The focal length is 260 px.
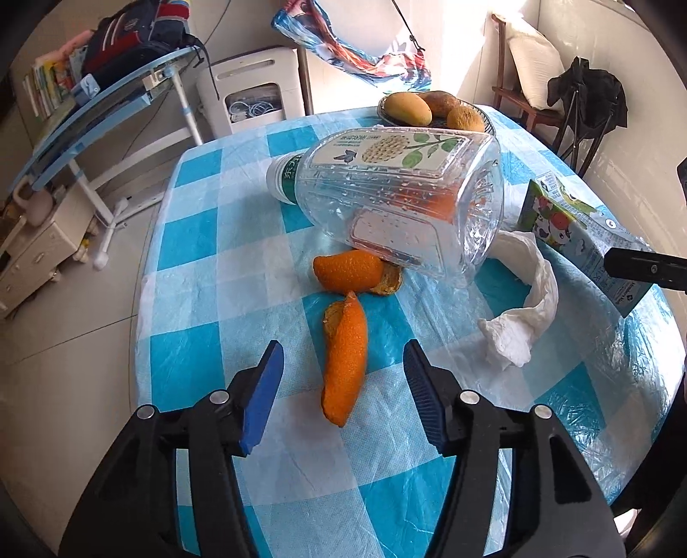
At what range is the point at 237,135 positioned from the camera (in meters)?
0.280

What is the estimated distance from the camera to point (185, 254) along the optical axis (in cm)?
18.2

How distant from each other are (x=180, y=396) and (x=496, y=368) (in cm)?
18.3

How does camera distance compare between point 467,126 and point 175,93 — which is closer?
point 467,126

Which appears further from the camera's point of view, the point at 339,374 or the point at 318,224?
the point at 318,224

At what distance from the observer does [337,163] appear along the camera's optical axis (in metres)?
0.114

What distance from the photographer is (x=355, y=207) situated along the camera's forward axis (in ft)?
0.367

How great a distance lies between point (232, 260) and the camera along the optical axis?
0.577 feet

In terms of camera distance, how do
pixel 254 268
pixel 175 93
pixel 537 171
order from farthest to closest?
1. pixel 175 93
2. pixel 537 171
3. pixel 254 268

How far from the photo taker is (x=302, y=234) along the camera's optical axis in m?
0.186

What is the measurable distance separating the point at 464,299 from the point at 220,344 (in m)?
0.150

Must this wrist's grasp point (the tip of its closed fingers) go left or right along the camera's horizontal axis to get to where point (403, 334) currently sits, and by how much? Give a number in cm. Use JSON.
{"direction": "right", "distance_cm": 3.5}

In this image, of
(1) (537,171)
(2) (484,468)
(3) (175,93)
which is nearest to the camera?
(2) (484,468)

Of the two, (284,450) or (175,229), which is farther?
(175,229)

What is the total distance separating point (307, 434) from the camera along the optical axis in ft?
0.376

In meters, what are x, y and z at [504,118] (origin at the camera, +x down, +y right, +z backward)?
(-0.250, 0.254, -0.299)

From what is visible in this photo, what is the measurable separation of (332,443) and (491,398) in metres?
0.088

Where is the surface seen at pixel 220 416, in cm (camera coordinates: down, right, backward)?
(4.1, -3.6, -6.5)

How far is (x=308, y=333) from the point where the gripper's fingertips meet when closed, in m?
0.024

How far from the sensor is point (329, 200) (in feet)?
0.400

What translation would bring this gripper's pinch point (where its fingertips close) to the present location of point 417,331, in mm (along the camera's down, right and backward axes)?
(-5, 43, -12)

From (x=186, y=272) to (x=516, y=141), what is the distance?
15.72 inches

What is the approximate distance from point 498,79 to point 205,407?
1459 mm

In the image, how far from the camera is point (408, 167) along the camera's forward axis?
8.9cm

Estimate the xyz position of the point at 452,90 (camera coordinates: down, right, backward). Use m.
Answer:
(-0.841, 0.495, -0.887)

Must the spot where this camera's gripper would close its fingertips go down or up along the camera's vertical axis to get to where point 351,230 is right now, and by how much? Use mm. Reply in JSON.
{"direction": "up", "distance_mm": 58}

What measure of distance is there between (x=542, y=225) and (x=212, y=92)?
0.959m
